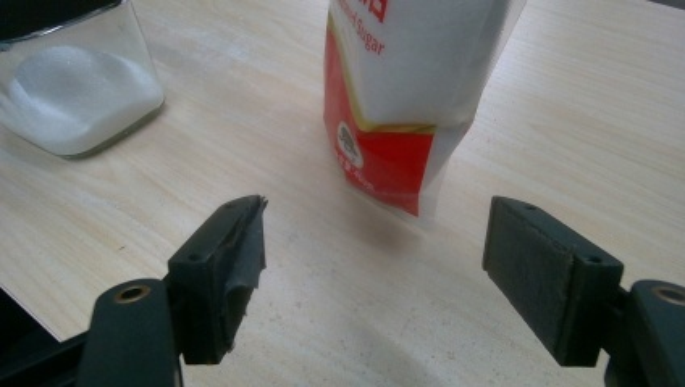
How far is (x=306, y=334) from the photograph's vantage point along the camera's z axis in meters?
0.144

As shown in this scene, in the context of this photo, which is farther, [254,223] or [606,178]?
[606,178]

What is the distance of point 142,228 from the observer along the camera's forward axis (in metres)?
0.170

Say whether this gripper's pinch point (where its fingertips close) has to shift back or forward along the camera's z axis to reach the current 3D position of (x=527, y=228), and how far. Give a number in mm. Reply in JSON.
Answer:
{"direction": "back", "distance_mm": 30}

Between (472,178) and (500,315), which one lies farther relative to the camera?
(472,178)

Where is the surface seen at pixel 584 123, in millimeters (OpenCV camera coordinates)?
(170, -49, 244)

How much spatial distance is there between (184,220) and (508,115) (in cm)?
21.7

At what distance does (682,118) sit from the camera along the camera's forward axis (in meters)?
0.256

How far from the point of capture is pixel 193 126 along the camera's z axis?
217mm

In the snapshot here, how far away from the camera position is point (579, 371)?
0.446ft

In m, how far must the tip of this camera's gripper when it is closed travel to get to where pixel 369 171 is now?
0.049

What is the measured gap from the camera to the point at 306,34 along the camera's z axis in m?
0.298

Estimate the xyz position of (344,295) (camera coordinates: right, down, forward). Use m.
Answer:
(0.001, 0.045, 0.155)

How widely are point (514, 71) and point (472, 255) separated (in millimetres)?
185

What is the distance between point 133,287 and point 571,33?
410 millimetres

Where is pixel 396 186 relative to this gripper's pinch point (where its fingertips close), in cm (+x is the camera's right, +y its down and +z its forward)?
(1.6, -1.0, 4.6)

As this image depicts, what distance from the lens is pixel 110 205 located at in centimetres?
17.7

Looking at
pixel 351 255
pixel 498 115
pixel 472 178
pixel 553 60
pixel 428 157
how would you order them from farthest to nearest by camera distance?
pixel 553 60 > pixel 498 115 > pixel 472 178 > pixel 351 255 > pixel 428 157

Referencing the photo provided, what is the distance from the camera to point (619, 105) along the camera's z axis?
10.29 inches

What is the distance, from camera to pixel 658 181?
213 millimetres

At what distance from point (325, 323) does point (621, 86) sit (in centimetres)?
30.0

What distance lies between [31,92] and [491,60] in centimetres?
21.0

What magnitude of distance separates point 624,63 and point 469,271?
0.896ft

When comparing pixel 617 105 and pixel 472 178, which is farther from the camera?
pixel 617 105

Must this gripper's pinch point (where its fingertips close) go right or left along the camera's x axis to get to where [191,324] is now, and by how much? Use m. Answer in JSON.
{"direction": "left", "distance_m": 0.034}

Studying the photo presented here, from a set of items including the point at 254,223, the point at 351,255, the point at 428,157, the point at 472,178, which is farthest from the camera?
the point at 472,178

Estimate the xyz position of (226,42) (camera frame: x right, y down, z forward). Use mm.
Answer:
(-93, -122, 283)
